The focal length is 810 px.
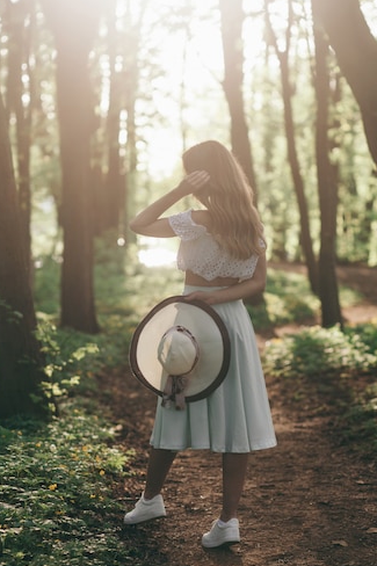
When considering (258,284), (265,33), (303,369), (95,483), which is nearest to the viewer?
(258,284)

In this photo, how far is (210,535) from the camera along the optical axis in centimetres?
520

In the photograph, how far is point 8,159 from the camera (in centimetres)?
746

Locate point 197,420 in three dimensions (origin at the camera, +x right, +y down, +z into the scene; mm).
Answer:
(58, 855, 5066)

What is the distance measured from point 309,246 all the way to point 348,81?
11513 mm

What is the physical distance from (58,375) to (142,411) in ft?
3.57

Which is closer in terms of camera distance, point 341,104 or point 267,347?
point 267,347

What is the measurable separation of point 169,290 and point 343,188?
63.6 feet

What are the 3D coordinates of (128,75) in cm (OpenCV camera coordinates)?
(-193, -664, 2577)

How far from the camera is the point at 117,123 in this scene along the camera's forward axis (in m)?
27.8

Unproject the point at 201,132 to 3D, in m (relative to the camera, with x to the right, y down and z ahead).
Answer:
(0.74, -8.75, 46.89)

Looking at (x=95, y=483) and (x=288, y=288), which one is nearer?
(x=95, y=483)

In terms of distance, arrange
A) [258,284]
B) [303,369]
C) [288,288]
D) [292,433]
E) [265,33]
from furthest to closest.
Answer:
[288,288] > [265,33] > [303,369] > [292,433] > [258,284]

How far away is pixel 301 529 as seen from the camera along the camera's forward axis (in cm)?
566

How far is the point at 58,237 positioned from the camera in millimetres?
35638

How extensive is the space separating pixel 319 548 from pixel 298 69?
1028 inches

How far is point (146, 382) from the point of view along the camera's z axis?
5217 mm

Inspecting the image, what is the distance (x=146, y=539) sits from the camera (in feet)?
17.5

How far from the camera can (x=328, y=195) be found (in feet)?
48.3

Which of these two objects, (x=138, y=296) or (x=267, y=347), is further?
(x=138, y=296)

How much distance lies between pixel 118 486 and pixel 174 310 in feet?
6.13

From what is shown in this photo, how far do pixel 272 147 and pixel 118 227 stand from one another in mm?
16490

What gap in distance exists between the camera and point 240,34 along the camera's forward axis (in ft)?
59.4
